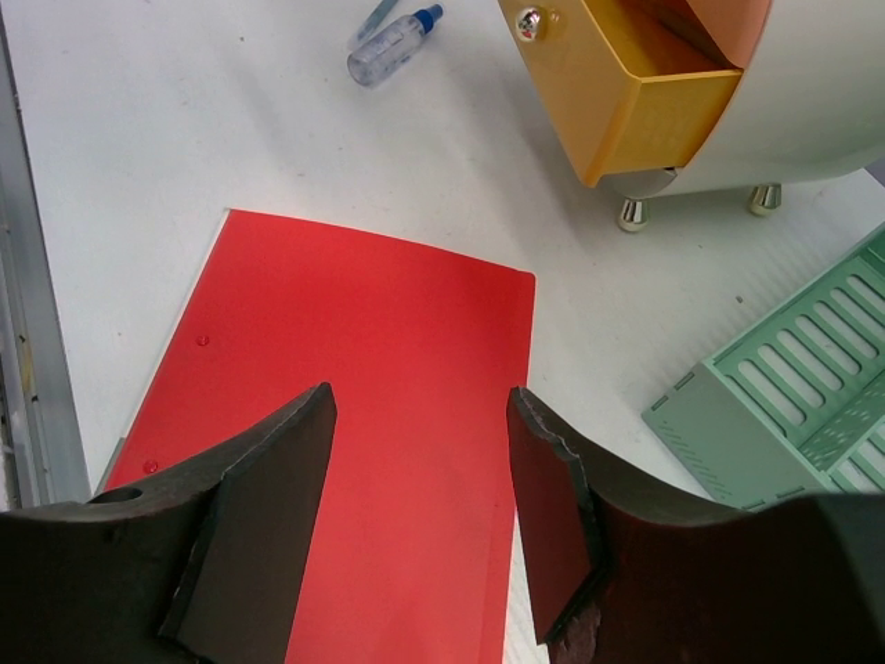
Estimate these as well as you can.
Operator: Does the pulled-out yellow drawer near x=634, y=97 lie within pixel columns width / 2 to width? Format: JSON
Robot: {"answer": "yes"}
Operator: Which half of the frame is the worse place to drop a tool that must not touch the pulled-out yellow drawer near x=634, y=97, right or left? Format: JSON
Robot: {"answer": "right"}
